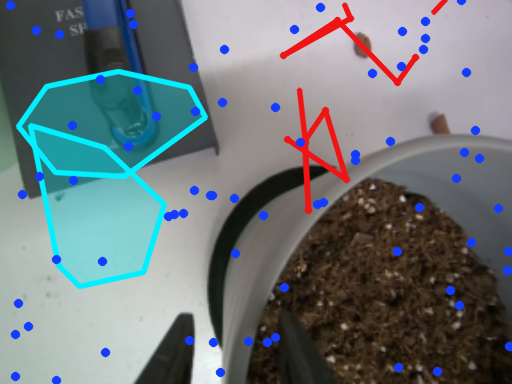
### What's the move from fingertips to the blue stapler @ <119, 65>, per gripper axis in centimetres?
Left: 8.3 cm, up: 8.1 cm, forward: 12.6 cm

